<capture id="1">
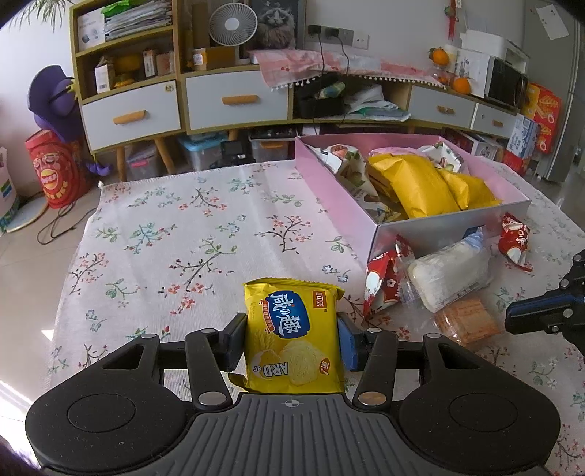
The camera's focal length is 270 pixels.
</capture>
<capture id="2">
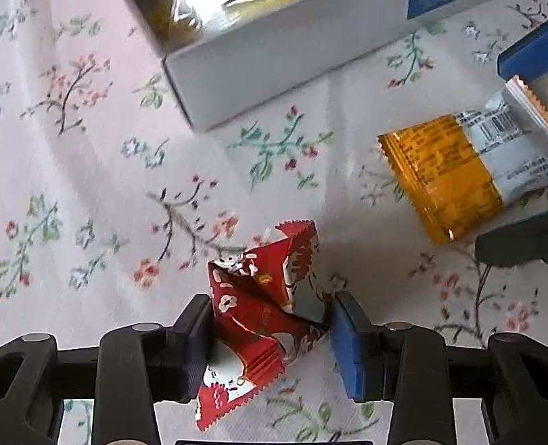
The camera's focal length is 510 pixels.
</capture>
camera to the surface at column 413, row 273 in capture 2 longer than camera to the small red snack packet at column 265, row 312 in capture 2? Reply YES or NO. YES
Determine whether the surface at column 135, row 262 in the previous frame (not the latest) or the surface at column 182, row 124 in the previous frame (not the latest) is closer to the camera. the surface at column 135, row 262 in the previous frame (not the latest)
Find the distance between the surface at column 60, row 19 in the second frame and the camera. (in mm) 275 millimetres
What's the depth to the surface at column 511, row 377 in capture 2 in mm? 77 millimetres
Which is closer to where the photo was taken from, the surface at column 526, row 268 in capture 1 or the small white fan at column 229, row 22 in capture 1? the surface at column 526, row 268 in capture 1
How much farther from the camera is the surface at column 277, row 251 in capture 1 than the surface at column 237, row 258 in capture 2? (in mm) 93 millimetres
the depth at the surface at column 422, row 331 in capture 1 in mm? 177 millimetres
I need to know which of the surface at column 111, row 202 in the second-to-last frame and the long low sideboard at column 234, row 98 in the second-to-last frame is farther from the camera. the long low sideboard at column 234, row 98 in the second-to-last frame
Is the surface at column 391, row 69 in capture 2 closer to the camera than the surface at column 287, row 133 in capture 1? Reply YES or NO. YES
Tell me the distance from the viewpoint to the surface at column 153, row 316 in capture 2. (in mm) 182 millimetres
